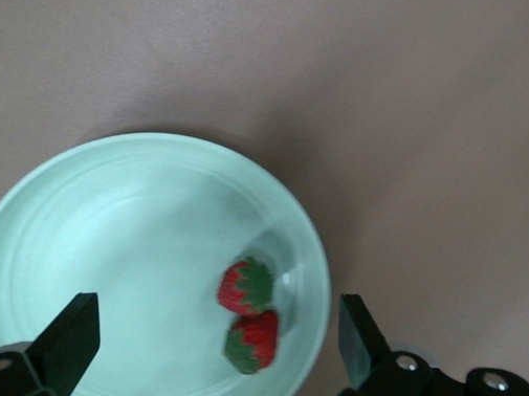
The red strawberry at (250, 344) is approximately 29mm in width.
Looking through the camera, the red strawberry at (250, 344) is about 233mm away.
